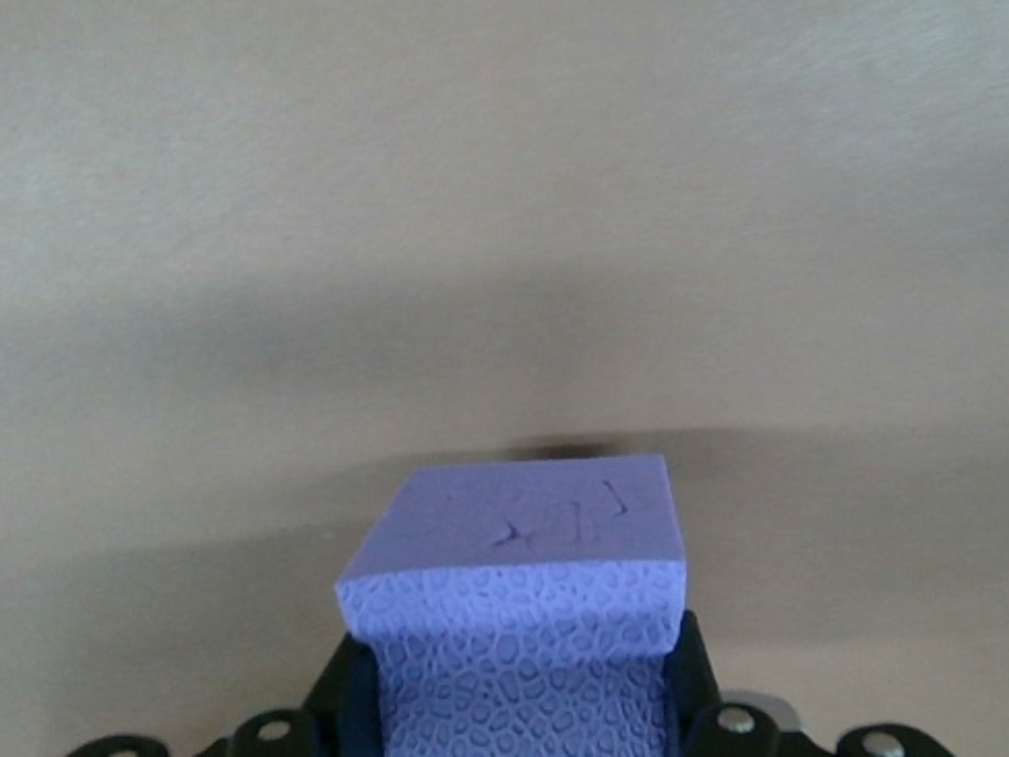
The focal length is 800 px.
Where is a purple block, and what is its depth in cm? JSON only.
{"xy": [511, 592], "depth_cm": 13.6}
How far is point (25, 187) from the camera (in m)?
0.217
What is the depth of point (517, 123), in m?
0.204
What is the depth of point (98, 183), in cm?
21.6
